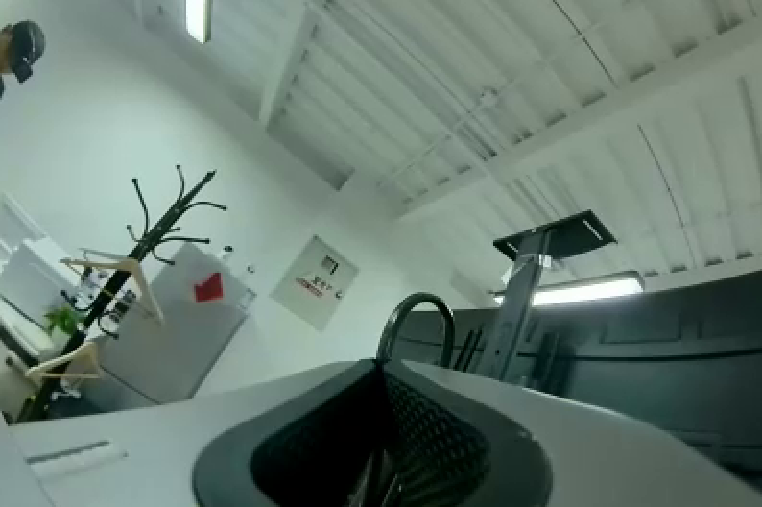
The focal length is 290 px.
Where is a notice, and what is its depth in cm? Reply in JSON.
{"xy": [315, 283], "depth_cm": 213.9}
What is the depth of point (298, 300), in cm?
204.5
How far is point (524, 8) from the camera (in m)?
1.039
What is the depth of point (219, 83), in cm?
232.4
